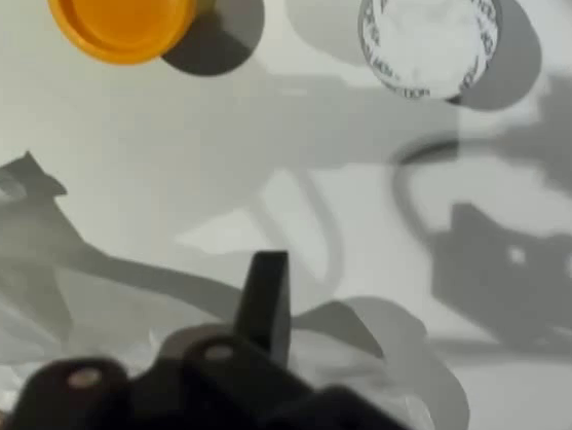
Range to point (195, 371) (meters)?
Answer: The range from the camera to point (195, 371) is 0.113 meters.
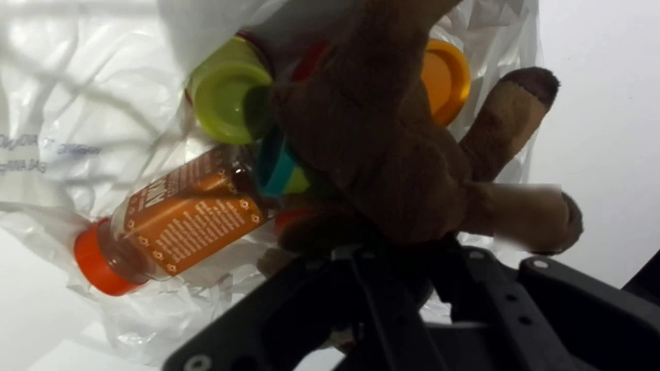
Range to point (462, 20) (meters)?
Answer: The range from the camera to point (462, 20) is 0.199 meters.
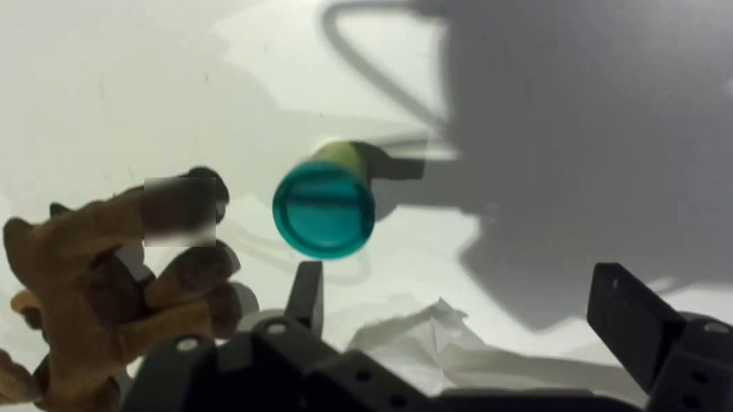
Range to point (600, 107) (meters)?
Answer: The range from the camera to point (600, 107) is 0.257 meters.
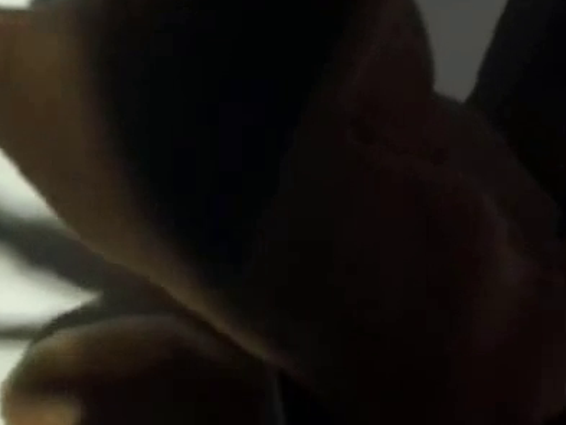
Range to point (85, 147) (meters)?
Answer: The range from the camera to point (85, 147) is 0.142 meters.
